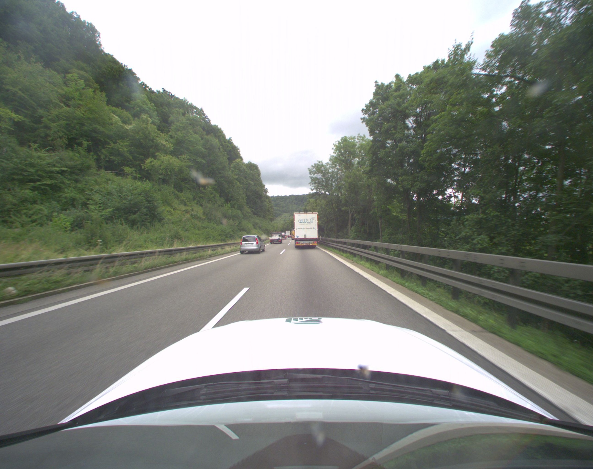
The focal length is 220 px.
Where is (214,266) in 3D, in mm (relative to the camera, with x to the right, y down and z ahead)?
(-4335, 1626, 11092)

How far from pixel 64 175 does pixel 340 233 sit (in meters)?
38.8

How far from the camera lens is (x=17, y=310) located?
15.4 ft

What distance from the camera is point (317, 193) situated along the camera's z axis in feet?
146

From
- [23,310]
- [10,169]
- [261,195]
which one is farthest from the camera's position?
[261,195]

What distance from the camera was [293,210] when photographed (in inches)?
897

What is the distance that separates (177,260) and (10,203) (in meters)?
16.3

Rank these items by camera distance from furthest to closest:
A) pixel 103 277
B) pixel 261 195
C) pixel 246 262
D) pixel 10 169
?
pixel 261 195
pixel 10 169
pixel 246 262
pixel 103 277

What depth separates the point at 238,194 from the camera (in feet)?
184

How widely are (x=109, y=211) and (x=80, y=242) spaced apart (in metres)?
14.0

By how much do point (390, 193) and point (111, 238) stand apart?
73.4 feet

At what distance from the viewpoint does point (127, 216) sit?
23.6m

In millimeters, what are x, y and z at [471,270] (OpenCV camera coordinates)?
(7328, 1583, 9527)

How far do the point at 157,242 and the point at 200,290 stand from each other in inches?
683

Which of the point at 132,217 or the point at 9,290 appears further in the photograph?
the point at 132,217

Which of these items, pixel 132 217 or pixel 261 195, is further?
pixel 261 195

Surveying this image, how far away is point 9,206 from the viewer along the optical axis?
15.8 metres

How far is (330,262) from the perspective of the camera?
38.7 feet

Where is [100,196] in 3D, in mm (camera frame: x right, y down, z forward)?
(-22751, -4132, 25206)

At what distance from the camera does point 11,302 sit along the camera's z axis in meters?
5.07

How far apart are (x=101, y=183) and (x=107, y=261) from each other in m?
26.4

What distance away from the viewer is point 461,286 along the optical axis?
14.4 ft

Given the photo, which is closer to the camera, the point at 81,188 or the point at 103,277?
the point at 103,277
